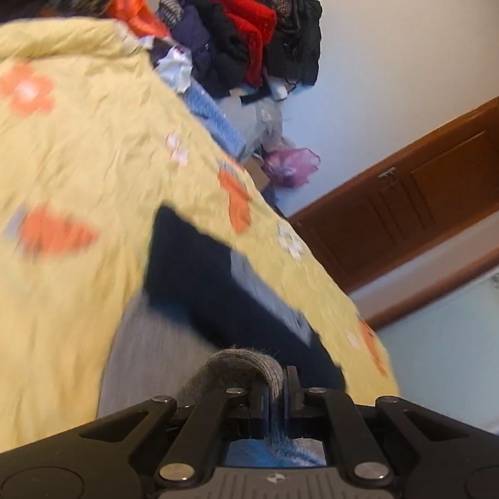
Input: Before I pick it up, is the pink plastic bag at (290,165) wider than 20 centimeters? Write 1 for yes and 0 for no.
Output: 1
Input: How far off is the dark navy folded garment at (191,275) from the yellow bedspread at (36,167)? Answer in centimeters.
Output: 20.8 centimeters
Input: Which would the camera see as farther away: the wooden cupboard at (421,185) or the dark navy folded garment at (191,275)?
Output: The wooden cupboard
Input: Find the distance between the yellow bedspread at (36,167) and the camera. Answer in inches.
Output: 9.5 inches
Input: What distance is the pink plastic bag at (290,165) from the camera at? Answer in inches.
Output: 78.0 inches
